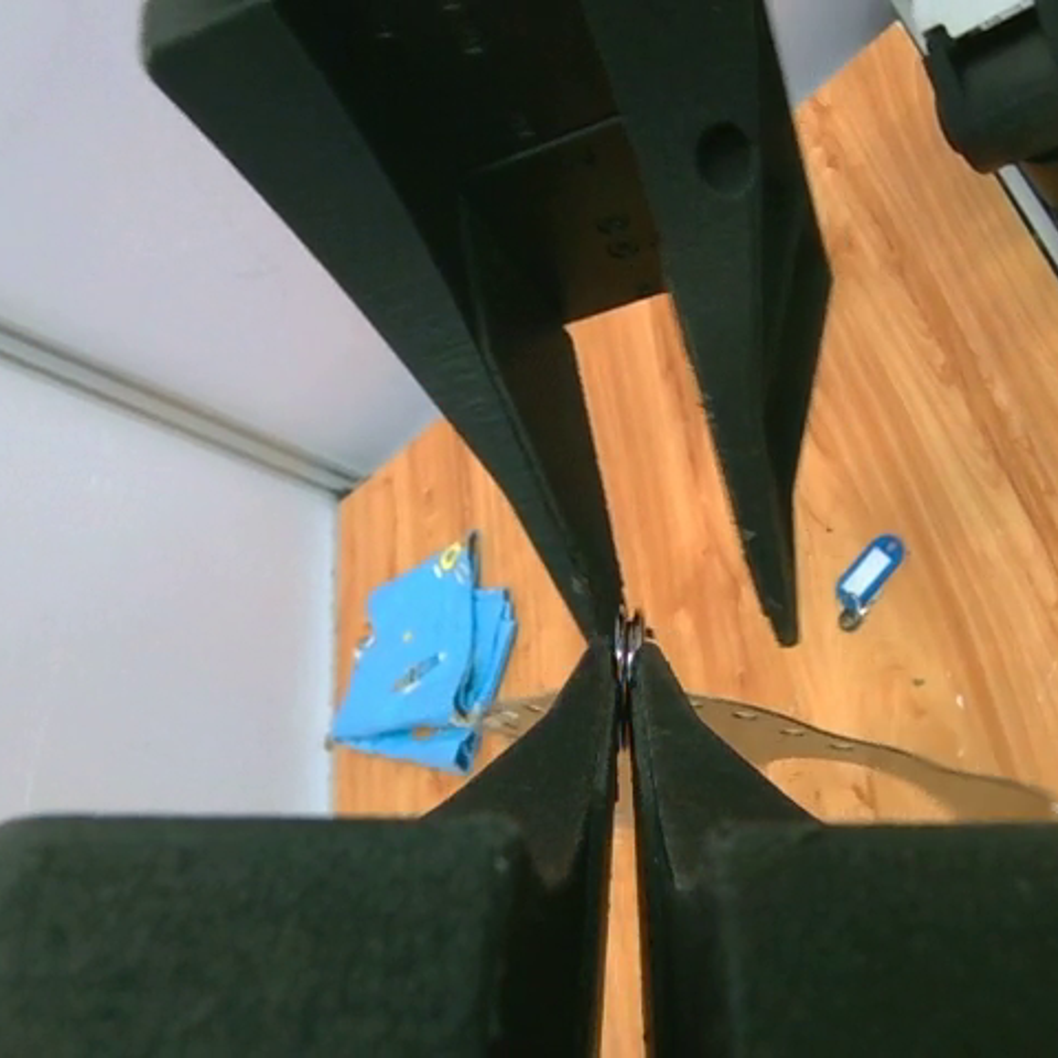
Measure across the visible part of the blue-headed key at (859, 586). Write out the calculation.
True size ≈ 5.8 cm
Edge pixels: (837, 620), (893, 536)
Apparent size = √((893 - 837)² + (620 - 536)²) = 101 px
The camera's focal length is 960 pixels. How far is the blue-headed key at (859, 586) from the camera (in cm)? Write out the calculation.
Depth = focal length · true size / apparent size = 960 · 5.8 / 101 = 55.1 cm
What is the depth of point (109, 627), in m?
0.801
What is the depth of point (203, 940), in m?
0.032
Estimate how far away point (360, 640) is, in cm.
89.9
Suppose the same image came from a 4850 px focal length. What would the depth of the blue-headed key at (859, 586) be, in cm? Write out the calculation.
Depth = focal length · true size / apparent size = 4850 · 5.8 / 101 = 278.5 cm
